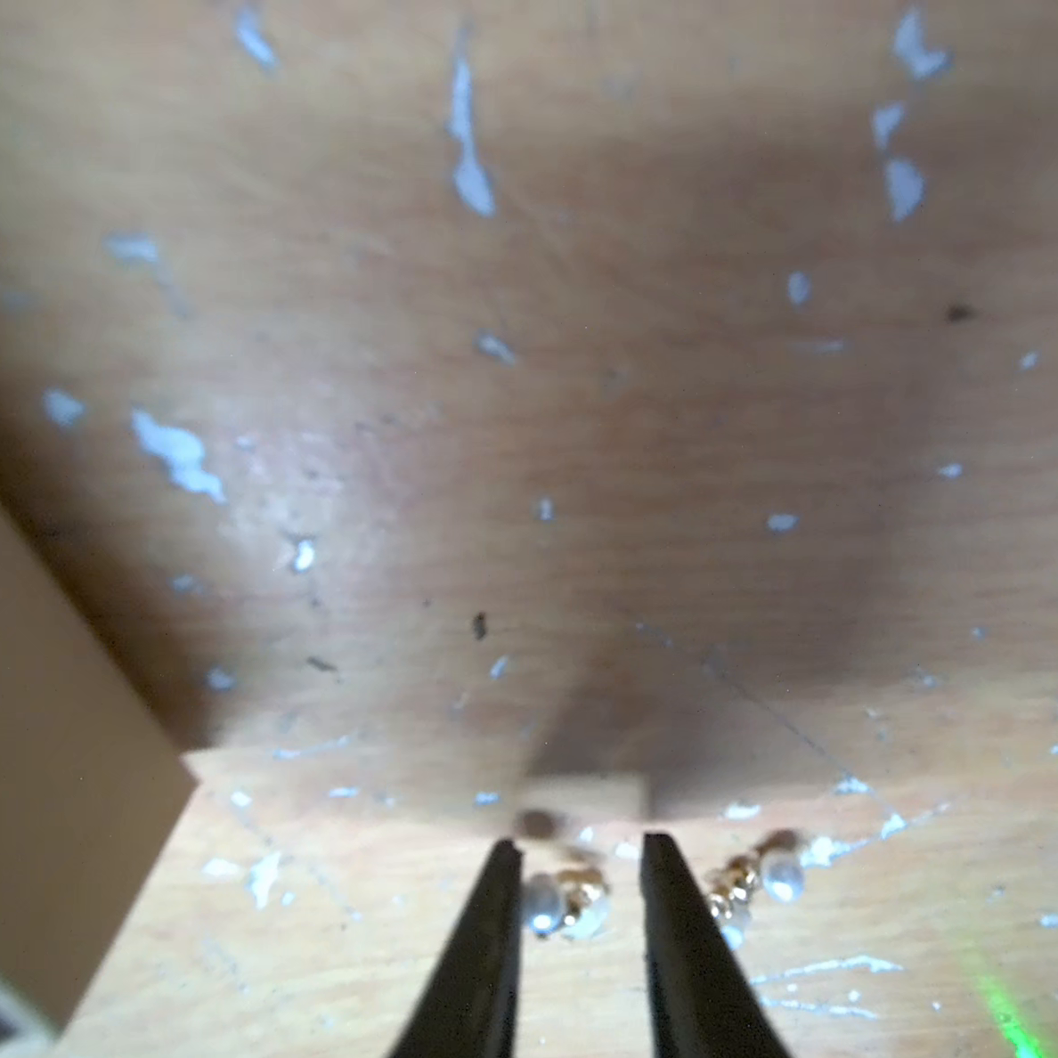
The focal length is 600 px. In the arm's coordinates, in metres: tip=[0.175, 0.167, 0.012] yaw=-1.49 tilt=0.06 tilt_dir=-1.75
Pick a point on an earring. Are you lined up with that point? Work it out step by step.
Earring: pixel (566, 903)
Going straight down, the gripper lands at: (587, 828)
Gap right in the image ≈ -0.003 m
Gap up in the image ≈ -0.016 m
Image right, in the arm's axes = (cos(yaw), sin(yaw)) = (cos(-1.49), sin(-1.49)) = (0.081, -0.997)
Image up, in the arm's axes = (-sin(yaw), cos(yaw)) = (0.997, 0.081)
Move = gap right × image right + gap up × image up = -0.003 × (0.081, -0.997) + (-0.016) × (0.997, 0.081) = (-0.016, 0.002) m
Target = tip + move = (0.175, 0.167) + (-0.016, 0.002) = (0.159, 0.169) m
Distance to move = √((-0.016)² + 0.002²) = 0.016 m
Lined up (within 0.02 m)? 0.016 < 0.02, so yes
